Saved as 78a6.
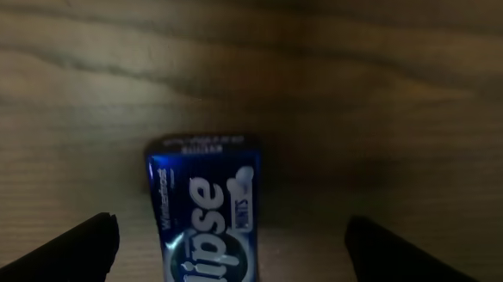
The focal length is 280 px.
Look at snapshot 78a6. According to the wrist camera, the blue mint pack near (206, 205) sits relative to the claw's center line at 11 mm up.
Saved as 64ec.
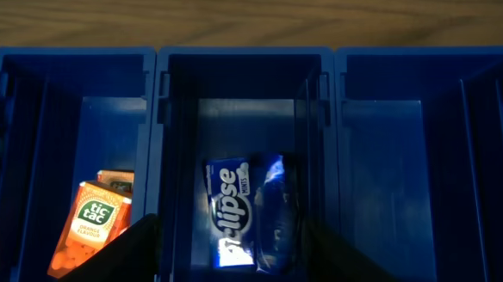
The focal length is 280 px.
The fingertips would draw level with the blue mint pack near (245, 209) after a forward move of 71 mm.
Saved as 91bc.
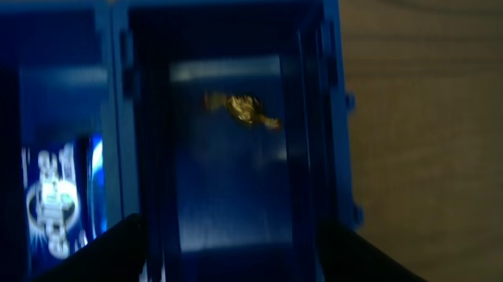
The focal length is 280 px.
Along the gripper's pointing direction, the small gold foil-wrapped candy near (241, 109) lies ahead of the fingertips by 107 mm.
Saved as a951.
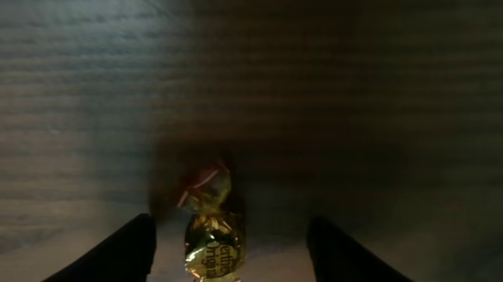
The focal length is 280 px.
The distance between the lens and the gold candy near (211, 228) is 87 mm.
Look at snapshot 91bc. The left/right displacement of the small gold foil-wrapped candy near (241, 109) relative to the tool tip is 2 mm right.
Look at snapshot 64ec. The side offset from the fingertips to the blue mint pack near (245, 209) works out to 6 mm right.
